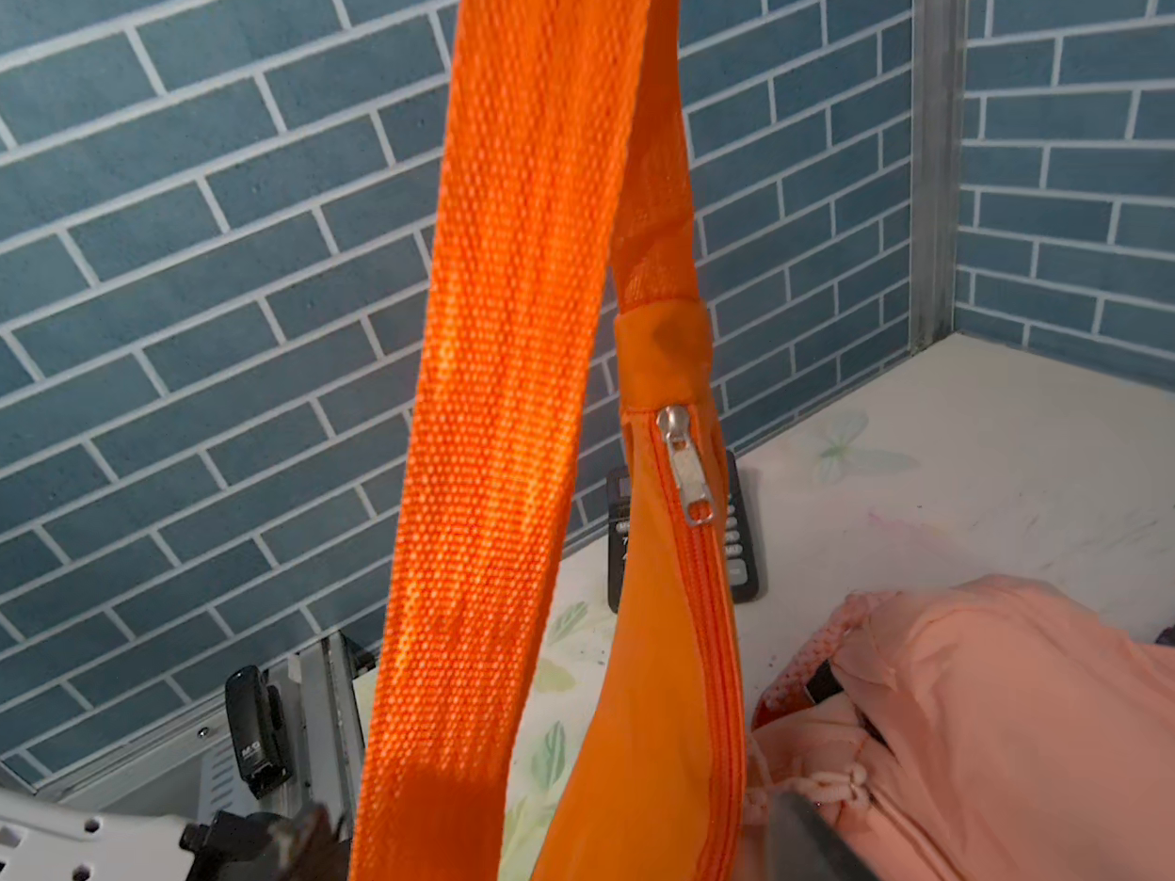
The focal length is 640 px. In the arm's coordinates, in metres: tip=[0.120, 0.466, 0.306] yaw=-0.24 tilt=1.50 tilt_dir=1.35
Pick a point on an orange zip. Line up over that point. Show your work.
Orange zip: at (711, 578)
Spot straight below the gripper: (538, 822)
Offset right in the picture: about 0.038 m
Offset up in the picture: about 0.076 m
Picture right, in the arm's axes = (cos(yaw), sin(yaw)) = (cos(-0.24), sin(-0.24)) = (0.971, -0.238)
Picture up, in the arm's axes = (-sin(yaw), cos(yaw)) = (0.238, 0.971)
Move = offset right * picture right + offset up * picture up = 0.038 * (0.971, -0.238) + 0.076 * (0.238, 0.971) = (0.055, 0.065) m
New position = tip + move = (0.120, 0.466) + (0.055, 0.065) = (0.175, 0.531) m
Length of the move = sqrt(0.055^2 + 0.065^2) = 0.085 m
Lined up before the move (within 0.02 m)? 0.085 >= 0.02, so no
